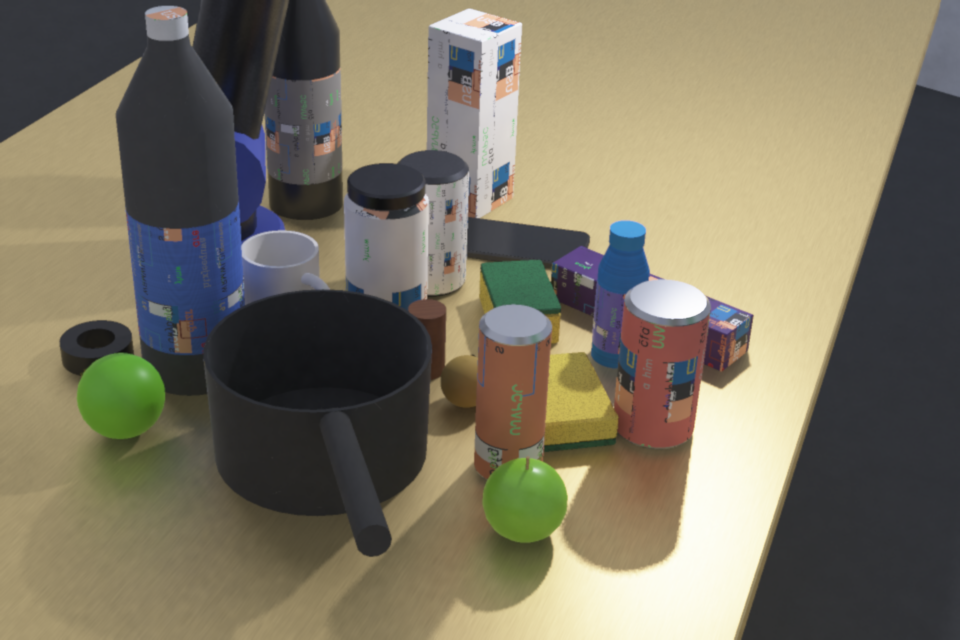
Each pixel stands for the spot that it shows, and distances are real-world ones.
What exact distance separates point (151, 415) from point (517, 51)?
1.786 feet

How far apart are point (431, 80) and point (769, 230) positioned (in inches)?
14.78

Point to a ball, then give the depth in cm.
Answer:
[120, 396], 108.4 cm

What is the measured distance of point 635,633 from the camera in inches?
37.75

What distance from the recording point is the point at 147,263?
1.120 metres

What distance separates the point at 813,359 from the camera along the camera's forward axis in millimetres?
1256

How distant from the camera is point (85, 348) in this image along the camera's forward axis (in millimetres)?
1198

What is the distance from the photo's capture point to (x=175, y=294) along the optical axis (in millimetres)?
1127

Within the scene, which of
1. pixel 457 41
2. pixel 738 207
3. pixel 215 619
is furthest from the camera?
pixel 738 207

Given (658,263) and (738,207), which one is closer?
(658,263)

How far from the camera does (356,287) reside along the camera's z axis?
1.225m

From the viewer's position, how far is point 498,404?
1048 mm

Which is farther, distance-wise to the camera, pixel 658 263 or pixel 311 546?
pixel 658 263

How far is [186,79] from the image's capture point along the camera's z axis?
105.8 cm

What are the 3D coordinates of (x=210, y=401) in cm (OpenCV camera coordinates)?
(-19.9, 6.0, 105.7)

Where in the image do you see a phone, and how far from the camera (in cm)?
(520, 241), 140.6 cm

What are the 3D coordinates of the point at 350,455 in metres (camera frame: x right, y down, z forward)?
(-0.085, 0.089, 0.938)

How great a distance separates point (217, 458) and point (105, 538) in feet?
0.345

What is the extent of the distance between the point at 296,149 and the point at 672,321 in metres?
0.496
